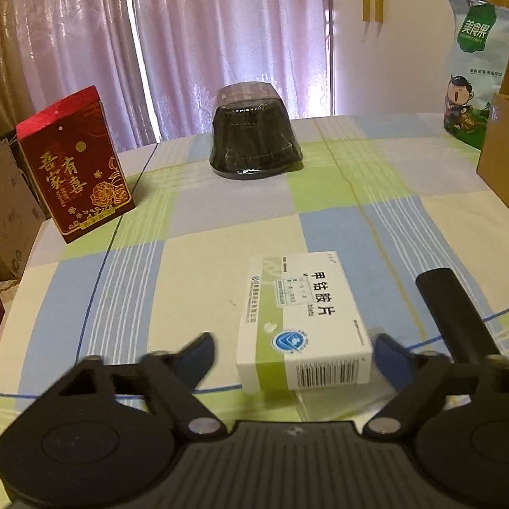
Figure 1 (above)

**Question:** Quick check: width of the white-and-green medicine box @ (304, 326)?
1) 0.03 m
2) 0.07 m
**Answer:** 2)

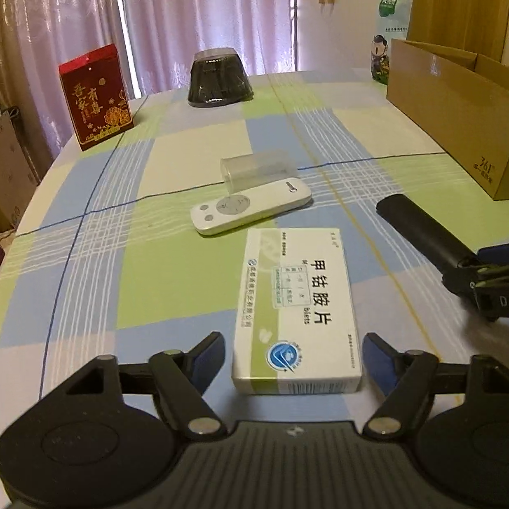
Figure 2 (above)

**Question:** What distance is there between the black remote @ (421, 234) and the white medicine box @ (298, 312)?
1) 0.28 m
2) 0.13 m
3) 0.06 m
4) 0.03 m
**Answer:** 2)

